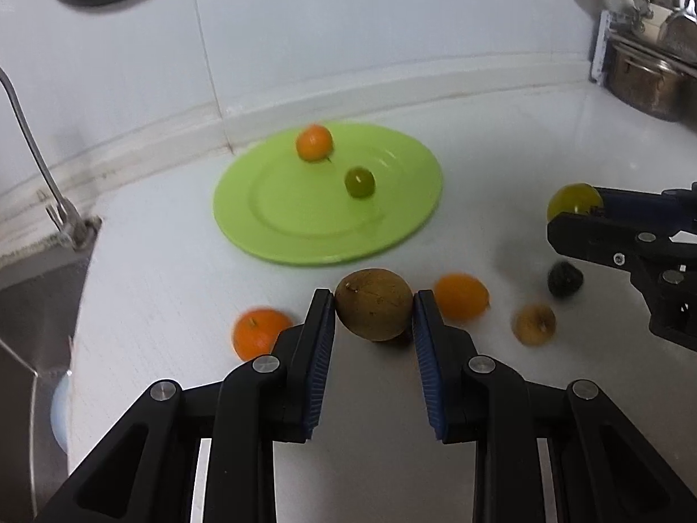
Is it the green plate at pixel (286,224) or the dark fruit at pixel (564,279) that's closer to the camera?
the dark fruit

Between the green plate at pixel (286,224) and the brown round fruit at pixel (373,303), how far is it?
0.203 metres

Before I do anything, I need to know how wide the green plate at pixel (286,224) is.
0.214 metres

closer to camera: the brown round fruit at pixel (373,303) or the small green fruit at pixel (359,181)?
the brown round fruit

